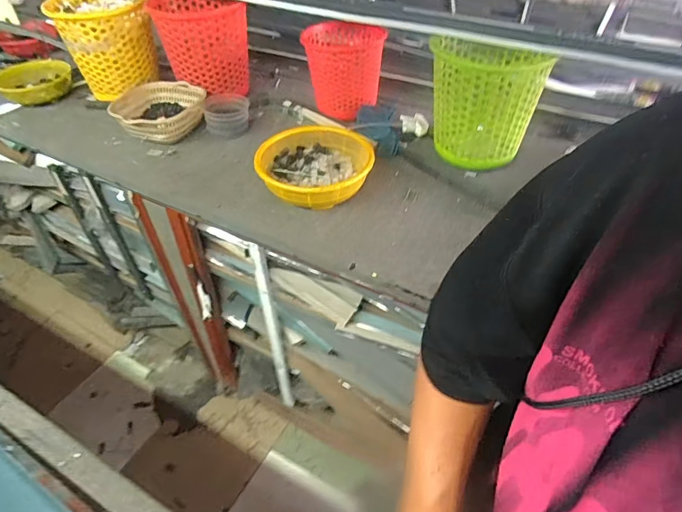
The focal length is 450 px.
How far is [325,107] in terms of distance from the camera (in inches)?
44.73

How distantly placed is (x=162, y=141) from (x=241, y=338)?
0.614 m

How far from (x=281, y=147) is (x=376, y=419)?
2.394ft

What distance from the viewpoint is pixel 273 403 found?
1.578m

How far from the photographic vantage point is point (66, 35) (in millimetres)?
1066

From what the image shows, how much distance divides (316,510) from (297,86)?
52.92 inches

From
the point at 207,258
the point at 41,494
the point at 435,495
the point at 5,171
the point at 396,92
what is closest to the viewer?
the point at 435,495

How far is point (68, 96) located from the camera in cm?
121.7

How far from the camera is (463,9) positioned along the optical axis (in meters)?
2.519

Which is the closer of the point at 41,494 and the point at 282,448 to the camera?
the point at 41,494

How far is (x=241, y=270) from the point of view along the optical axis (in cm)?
108.7

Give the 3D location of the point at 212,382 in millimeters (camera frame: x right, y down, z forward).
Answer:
(-514, 506, 1825)

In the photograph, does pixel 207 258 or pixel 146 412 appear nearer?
pixel 207 258

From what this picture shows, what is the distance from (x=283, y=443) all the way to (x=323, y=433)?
19.7 cm

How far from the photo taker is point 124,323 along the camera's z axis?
69.13 inches

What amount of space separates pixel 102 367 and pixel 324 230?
150.1 centimetres

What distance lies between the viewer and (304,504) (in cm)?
149.9

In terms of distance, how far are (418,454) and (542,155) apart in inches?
32.43

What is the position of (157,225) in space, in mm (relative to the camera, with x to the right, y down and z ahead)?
(-444, -74, 1092)

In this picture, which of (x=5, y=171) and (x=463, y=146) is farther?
(x=5, y=171)

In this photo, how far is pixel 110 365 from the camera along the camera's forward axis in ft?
6.165

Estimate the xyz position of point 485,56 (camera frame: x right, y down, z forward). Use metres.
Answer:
(0.303, -0.418, 0.926)

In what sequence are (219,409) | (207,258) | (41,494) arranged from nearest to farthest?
(41,494)
(207,258)
(219,409)
